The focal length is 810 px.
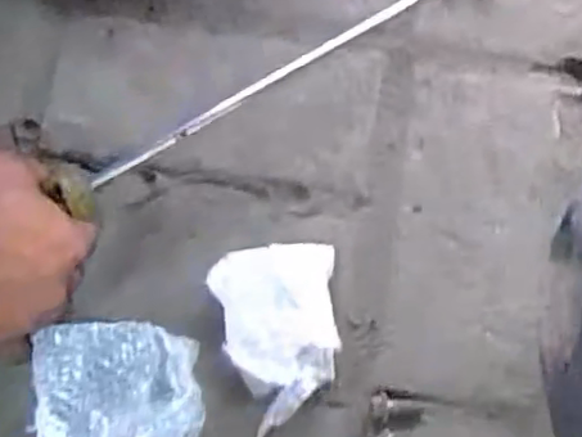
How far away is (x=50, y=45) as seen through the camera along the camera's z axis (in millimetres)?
499

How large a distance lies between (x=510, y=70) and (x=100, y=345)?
0.290 m

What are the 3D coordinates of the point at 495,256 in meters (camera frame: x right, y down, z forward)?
(0.117, 0.022, 0.460)

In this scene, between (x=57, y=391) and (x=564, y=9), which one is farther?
(x=564, y=9)

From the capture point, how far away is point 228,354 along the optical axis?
1.410 ft

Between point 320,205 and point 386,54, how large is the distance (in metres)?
0.104

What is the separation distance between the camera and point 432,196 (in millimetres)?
471

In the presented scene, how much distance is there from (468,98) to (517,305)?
0.128 metres

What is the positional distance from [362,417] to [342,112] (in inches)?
7.03

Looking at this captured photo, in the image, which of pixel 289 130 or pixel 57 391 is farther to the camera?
pixel 289 130

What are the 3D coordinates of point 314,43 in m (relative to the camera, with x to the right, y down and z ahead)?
(0.014, -0.107, 0.499)

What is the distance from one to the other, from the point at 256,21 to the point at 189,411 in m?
0.237

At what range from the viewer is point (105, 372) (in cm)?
42.3

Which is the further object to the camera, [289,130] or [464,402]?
[289,130]

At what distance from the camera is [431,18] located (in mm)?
501

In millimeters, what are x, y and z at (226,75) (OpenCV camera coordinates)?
(-38, -86, 488)

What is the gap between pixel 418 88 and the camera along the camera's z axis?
0.489 metres

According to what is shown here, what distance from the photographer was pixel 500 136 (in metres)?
0.482

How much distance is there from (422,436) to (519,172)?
16.5 cm

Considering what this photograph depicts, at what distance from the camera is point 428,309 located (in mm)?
450

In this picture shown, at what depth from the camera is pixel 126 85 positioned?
0.489m
